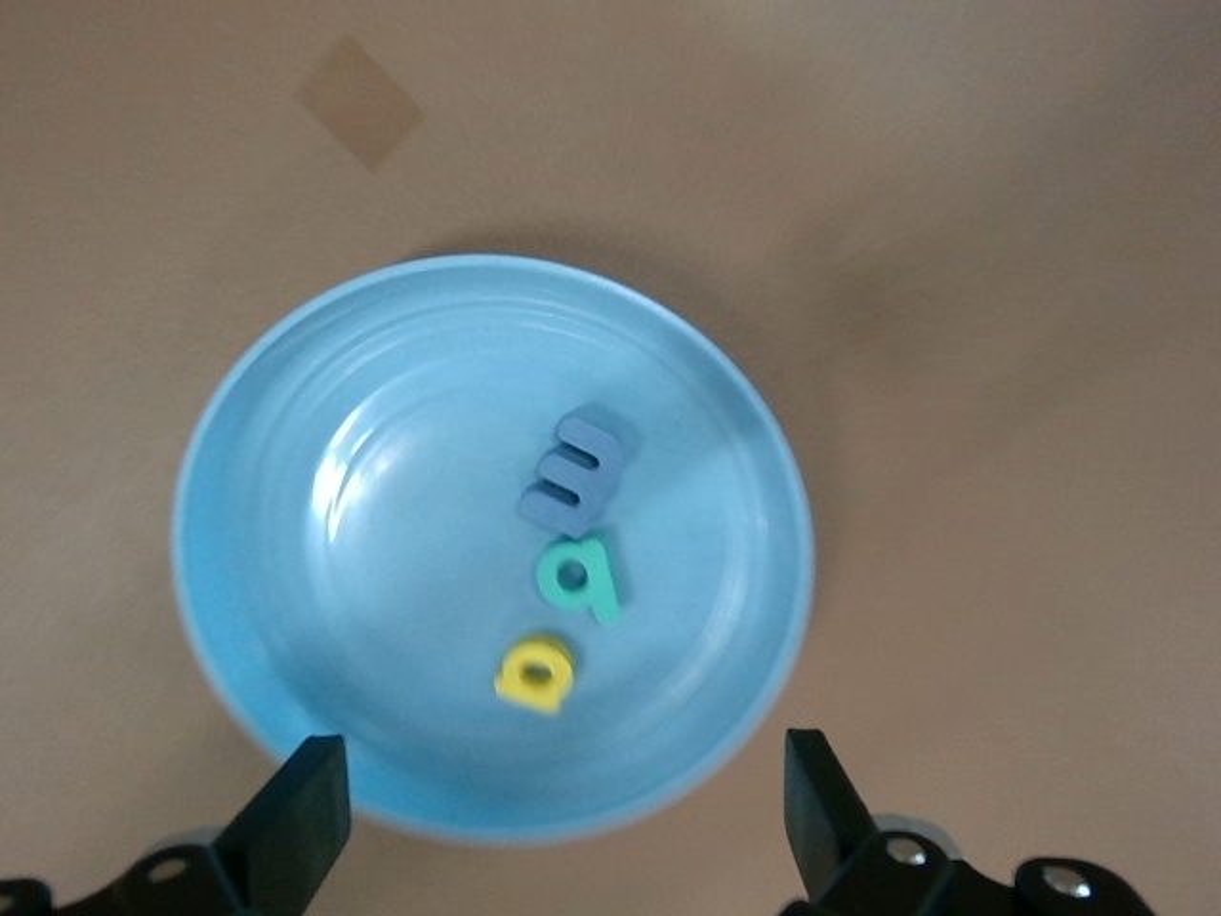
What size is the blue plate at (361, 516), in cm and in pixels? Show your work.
Physical size ~ 19.6 cm
Edge pixels: (172, 548), (811, 548)
Apparent size = 811 - 172 = 639 px
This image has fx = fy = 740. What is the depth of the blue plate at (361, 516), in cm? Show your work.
Distance from the camera = focal length * physical size / apparent size = 740 * 19.6 / 639 = 22.7 cm
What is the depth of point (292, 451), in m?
0.234
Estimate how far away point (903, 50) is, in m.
0.215
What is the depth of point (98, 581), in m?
0.255
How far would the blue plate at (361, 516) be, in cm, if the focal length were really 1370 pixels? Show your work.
Distance from the camera = focal length * physical size / apparent size = 1370 * 19.6 / 639 = 42.0 cm
